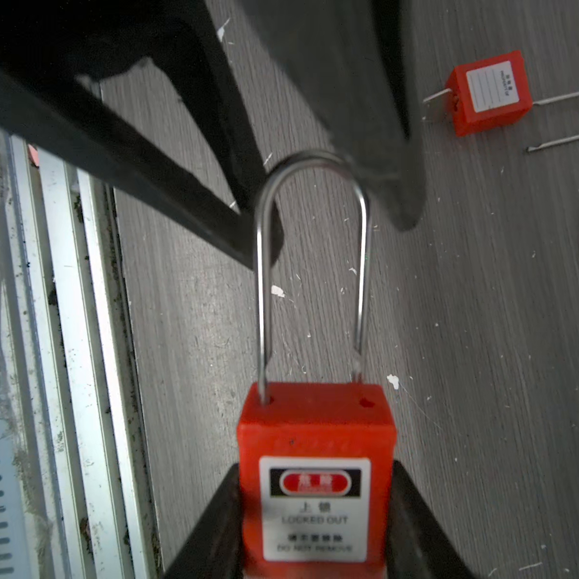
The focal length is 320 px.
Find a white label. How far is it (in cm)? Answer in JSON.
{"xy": [314, 491], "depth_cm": 7.8}
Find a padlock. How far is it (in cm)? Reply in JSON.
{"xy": [317, 433], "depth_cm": 7.5}
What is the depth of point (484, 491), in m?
0.23
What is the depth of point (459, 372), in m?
0.23
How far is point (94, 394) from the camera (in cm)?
24.8
